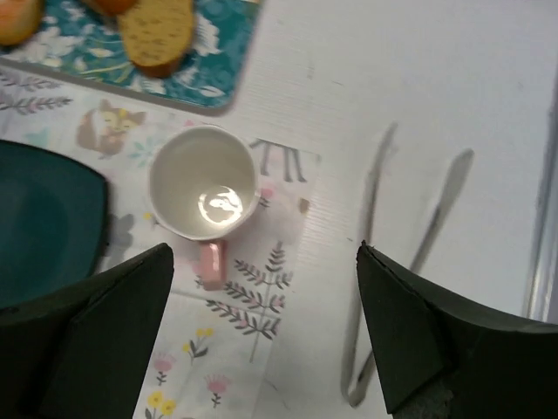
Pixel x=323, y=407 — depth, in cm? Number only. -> 32.6
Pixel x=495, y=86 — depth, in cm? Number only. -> 38.7
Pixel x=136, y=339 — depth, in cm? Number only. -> 11.2
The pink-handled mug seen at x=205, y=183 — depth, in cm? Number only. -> 25.9
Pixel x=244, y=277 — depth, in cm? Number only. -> 33.9
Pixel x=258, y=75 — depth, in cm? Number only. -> 37.4
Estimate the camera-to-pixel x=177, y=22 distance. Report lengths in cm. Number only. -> 34.9
